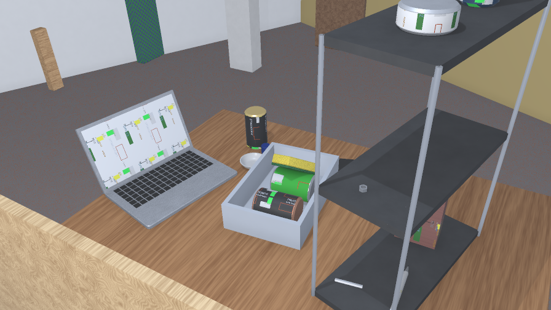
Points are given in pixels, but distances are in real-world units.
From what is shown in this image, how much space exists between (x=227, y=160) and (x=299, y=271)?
47.9 centimetres

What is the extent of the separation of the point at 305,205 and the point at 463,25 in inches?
25.14

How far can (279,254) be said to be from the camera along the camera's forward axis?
1.03 metres

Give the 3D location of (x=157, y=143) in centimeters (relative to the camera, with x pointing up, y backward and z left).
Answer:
(3.3, -131.8, 34.4)

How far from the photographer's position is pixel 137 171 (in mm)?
1279

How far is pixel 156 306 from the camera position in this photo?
577 millimetres

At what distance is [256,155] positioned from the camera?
135.1 centimetres

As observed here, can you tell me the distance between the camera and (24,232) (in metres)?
0.69

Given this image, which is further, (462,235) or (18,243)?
(462,235)

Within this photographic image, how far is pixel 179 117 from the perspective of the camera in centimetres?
136.2

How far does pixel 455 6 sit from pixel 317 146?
0.28 meters

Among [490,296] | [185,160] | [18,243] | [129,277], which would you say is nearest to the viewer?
[129,277]

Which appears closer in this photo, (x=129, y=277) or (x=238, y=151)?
(x=129, y=277)

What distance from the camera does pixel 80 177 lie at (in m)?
2.73

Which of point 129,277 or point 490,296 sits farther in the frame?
point 490,296

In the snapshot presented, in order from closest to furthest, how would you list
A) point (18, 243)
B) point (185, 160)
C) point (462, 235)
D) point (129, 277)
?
1. point (129, 277)
2. point (18, 243)
3. point (462, 235)
4. point (185, 160)

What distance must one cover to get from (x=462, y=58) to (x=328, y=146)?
0.85 m

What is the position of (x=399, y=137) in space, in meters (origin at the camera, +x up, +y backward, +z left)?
(0.035, -0.908, -0.249)

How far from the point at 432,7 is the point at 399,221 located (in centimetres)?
31.7

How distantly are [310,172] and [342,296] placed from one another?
34.5 centimetres

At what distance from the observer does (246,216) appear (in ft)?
3.46

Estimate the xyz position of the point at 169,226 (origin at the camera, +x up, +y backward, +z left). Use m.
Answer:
(-0.176, -1.122, 0.263)

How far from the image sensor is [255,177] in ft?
3.96
